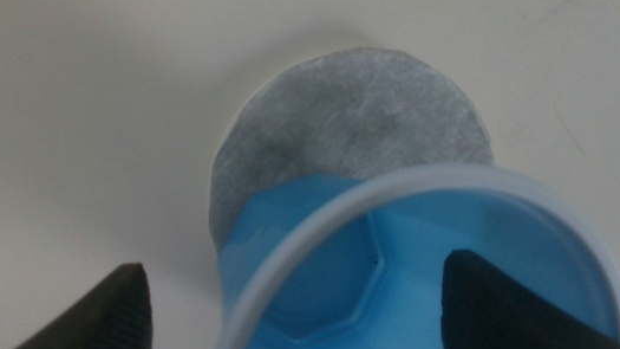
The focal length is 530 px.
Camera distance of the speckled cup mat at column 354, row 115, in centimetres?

It's about 15.5 centimetres away.

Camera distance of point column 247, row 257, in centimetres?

It's about 15.1 centimetres away.

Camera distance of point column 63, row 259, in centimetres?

It's about 14.5 centimetres away.

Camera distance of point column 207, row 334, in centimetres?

It's about 15.6 centimetres away.

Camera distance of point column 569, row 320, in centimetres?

It's about 8.8 centimetres away.

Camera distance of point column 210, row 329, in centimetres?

It's about 15.6 centimetres away.

